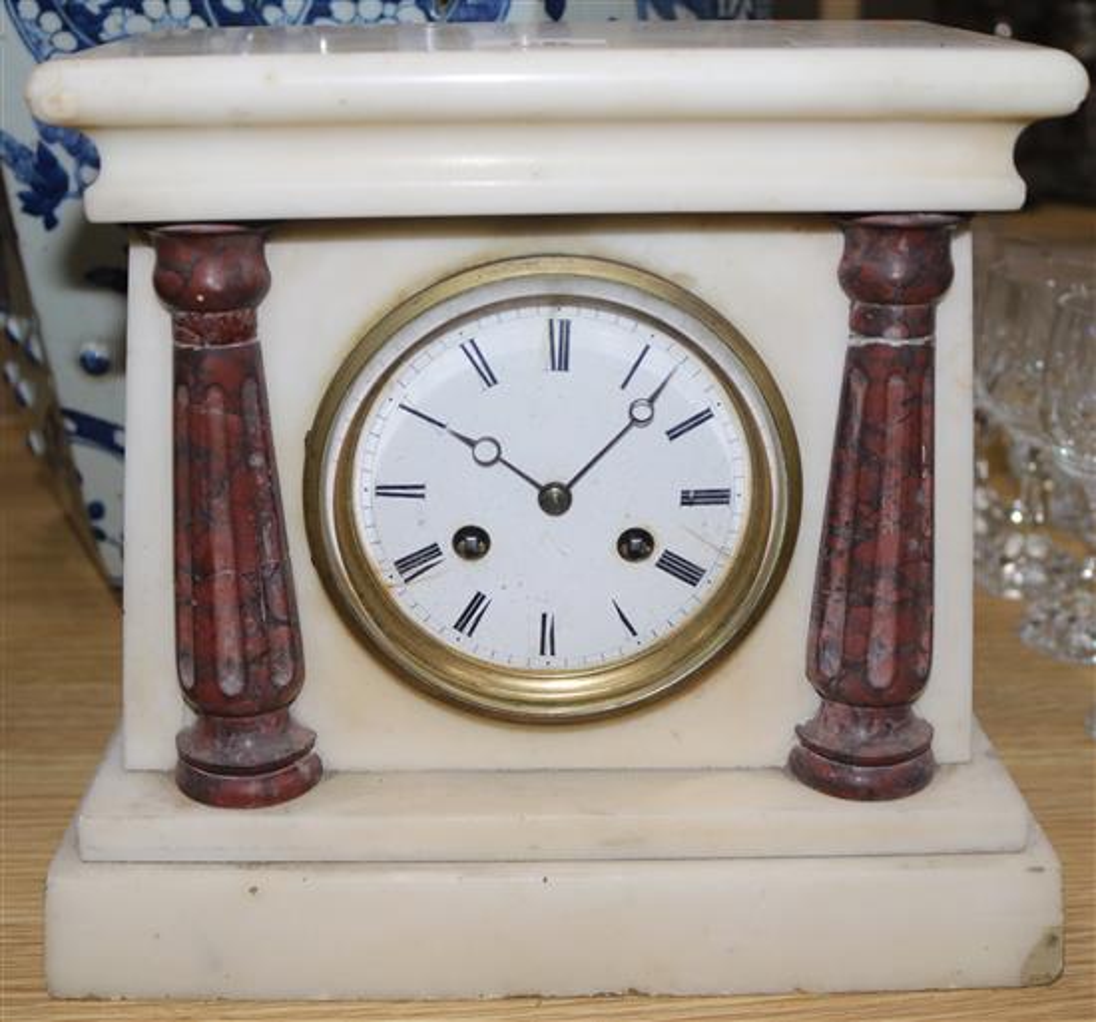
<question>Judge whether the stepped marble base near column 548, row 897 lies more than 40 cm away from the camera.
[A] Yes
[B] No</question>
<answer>[A] Yes</answer>
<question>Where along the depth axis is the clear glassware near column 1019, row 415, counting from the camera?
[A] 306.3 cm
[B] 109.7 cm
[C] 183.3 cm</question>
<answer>[B] 109.7 cm</answer>
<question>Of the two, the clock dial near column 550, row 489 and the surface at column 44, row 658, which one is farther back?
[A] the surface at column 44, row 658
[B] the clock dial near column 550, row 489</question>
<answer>[A] the surface at column 44, row 658</answer>
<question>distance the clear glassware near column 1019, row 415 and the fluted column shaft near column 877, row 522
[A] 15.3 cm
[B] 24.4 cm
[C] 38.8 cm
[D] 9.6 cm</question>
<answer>[B] 24.4 cm</answer>
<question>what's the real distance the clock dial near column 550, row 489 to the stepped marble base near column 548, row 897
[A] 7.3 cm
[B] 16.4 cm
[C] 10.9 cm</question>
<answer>[C] 10.9 cm</answer>
